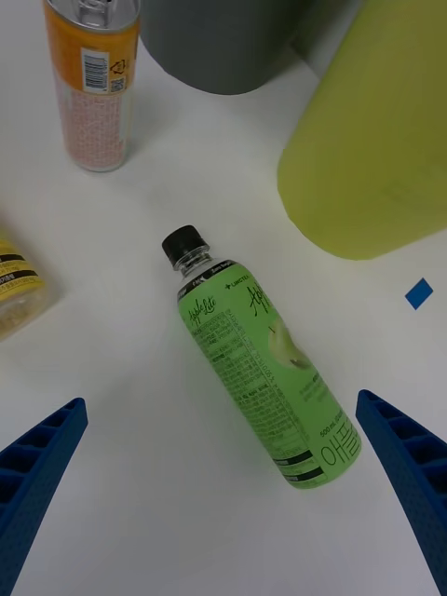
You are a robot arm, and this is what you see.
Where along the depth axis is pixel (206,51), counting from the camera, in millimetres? Approximately 333 millimetres.
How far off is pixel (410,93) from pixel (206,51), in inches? Approximately 8.2 inches.
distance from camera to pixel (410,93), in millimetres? Approximately 204 millimetres.
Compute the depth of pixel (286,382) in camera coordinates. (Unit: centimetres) Approximately 24.5 centimetres.
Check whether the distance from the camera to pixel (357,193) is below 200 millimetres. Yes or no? No.
